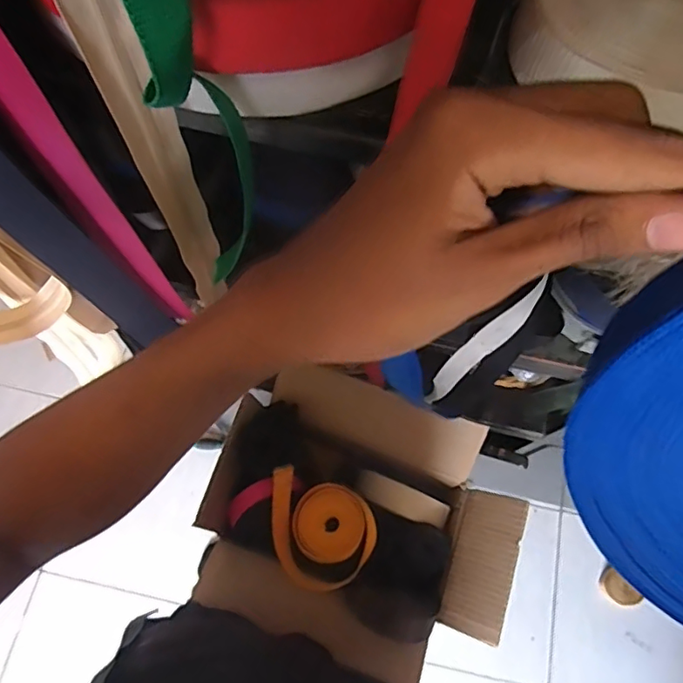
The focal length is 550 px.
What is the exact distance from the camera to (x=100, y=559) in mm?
1314

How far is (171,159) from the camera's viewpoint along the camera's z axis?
291 millimetres

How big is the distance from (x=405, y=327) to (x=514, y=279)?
33mm

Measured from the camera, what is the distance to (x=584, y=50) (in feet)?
0.848

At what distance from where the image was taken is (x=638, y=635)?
1264mm

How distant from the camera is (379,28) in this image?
23.9cm

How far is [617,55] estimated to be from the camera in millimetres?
259

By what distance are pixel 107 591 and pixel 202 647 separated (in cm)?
100.4

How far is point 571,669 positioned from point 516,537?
0.806 m

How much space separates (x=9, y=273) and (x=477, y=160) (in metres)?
0.405

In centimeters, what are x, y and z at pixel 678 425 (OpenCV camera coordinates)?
(9.5, 2.4, 15.7)

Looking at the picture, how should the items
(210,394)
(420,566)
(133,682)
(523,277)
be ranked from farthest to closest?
1. (420,566)
2. (133,682)
3. (210,394)
4. (523,277)

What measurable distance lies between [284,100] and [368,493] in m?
0.587

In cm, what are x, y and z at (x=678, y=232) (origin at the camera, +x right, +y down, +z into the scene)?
(8.1, -2.6, 13.3)

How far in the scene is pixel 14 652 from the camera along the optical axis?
1.205 metres

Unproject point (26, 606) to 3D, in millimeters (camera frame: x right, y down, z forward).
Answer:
(-699, 589, 1230)

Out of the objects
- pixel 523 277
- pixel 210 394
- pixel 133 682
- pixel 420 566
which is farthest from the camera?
pixel 420 566

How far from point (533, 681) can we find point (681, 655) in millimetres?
341

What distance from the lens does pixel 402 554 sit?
28.68 inches

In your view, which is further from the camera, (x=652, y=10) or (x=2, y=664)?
(x=2, y=664)

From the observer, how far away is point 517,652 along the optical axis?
1.279m

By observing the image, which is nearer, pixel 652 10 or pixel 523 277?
pixel 523 277

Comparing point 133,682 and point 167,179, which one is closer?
point 167,179
